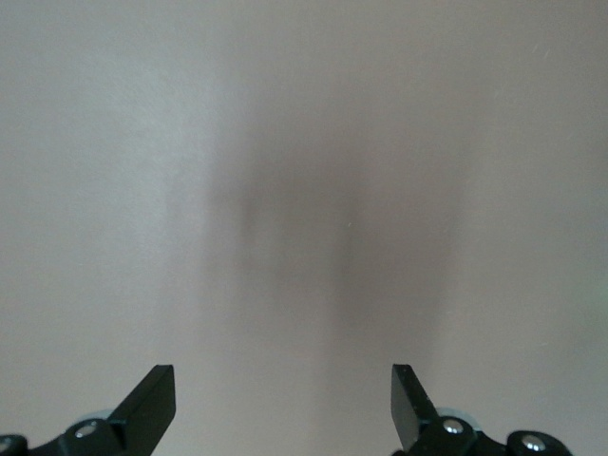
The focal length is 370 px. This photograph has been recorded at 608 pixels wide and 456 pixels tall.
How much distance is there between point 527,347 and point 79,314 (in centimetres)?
49.4

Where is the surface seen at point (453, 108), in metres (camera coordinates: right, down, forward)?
(0.147, -0.123, 0.366)

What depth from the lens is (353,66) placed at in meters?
0.336

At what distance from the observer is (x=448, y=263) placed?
39.9cm

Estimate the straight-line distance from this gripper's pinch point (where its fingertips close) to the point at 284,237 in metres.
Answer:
0.198

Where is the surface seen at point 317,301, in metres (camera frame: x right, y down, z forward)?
(0.011, 0.070, 0.374)

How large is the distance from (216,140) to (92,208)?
12.0 centimetres

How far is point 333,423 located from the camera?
0.407 meters

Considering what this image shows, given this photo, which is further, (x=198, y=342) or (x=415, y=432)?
(x=198, y=342)

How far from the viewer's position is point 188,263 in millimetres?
338

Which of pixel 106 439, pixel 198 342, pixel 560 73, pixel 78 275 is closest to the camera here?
pixel 106 439

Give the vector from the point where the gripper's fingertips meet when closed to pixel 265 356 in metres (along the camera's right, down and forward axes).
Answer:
(-0.032, 0.064, 0.209)

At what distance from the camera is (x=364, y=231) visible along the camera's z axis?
1.215 ft

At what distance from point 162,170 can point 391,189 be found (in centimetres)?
21.6

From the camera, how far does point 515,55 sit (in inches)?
14.54

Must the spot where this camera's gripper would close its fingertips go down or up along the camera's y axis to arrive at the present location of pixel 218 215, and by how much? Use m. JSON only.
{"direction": "up", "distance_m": 0.078}

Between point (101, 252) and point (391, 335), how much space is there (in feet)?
0.985

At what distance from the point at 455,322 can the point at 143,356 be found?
331 mm

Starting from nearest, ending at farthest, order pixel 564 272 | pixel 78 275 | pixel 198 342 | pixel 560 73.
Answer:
1. pixel 78 275
2. pixel 198 342
3. pixel 560 73
4. pixel 564 272

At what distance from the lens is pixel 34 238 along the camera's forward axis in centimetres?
30.6

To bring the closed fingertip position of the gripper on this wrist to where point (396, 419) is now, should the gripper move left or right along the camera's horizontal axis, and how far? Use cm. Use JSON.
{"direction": "right", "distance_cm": 4.5}

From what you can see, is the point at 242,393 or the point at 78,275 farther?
the point at 242,393

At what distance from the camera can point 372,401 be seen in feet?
1.354

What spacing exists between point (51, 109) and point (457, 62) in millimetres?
363

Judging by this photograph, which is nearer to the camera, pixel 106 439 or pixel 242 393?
pixel 106 439

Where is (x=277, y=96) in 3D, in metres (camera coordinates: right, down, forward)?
(-0.026, -0.121, 0.326)

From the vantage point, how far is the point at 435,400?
1.419 ft
